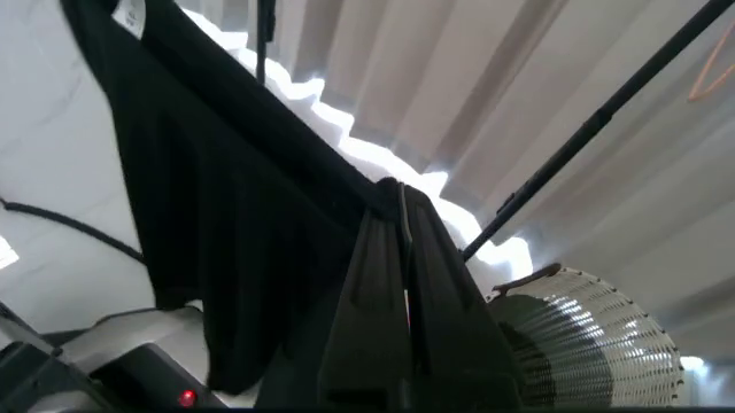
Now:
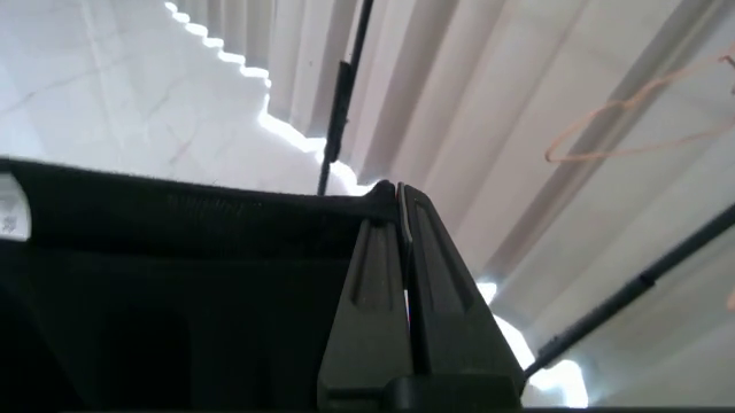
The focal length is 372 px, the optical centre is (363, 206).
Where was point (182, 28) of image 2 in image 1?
out of view
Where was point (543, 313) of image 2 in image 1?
[494, 192]
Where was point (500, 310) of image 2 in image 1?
[452, 198]
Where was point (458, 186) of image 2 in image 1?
[407, 69]
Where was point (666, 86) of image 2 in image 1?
out of view
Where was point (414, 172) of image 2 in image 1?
[358, 61]
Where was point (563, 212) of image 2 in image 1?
[514, 84]
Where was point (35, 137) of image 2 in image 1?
out of view
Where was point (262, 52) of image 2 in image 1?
out of view
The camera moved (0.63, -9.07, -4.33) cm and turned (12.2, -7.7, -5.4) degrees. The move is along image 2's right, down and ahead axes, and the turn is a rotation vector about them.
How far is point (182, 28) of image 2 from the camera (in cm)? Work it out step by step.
In image 1: out of view, so can't triangulate
Estimated depth: about 221.5 cm
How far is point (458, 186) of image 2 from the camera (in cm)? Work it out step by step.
In image 1: (407, 69)
Lens distortion: small
With the camera's turn undone = (407, 69) rotated by (-12.2, 7.7, 5.4) degrees = (464, 158)
Shift in y = 158 - 186 = -28 px
Pixels from centre = 158 - 206 = -48 px
Depth = (focal length * move down - pixels from centre * move ahead) / shift = (372 * (-9.07) - (-48) * (-4.33)) / (-28) = (-3374.04 - 207.84) / (-28) = -3581.88 / (-28) = 127.9 cm
